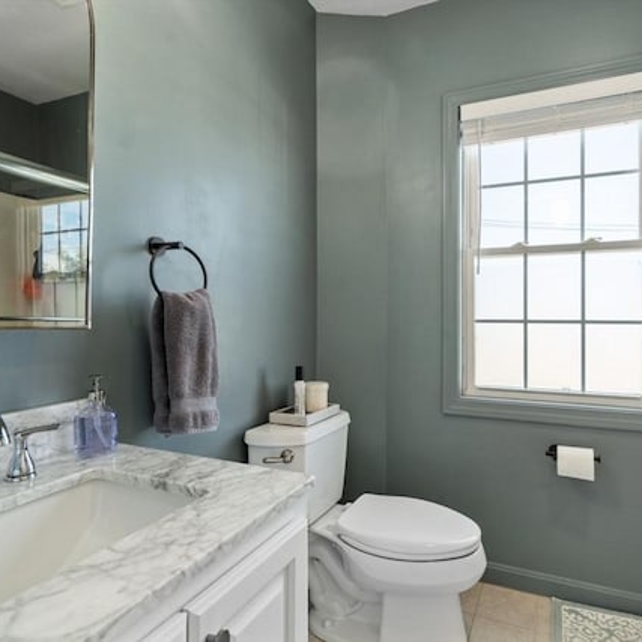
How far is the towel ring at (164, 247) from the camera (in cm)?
126.9
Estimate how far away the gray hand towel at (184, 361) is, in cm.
121.3
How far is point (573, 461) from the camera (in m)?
1.73
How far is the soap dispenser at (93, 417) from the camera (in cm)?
105.1
